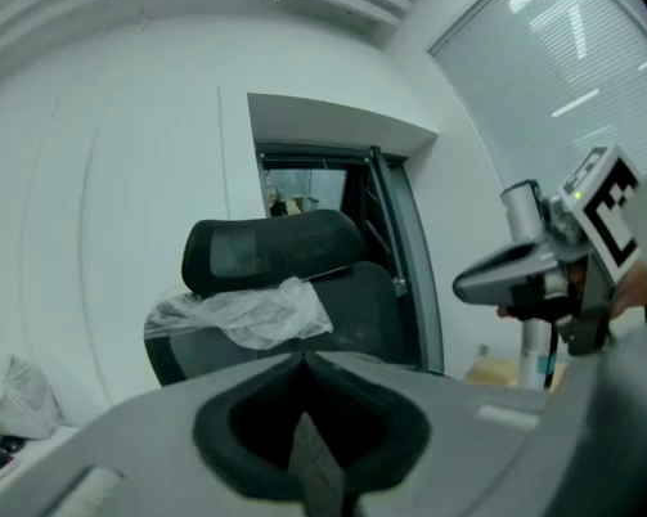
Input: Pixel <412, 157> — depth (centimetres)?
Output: 144.3 cm
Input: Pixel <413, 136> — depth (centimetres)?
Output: 119.5 cm
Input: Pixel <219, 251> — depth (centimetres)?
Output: 35.2 cm
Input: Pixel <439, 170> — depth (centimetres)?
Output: 128.3 cm
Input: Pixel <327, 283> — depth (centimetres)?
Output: 46.1 cm
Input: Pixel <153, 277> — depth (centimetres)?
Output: 42.6 cm
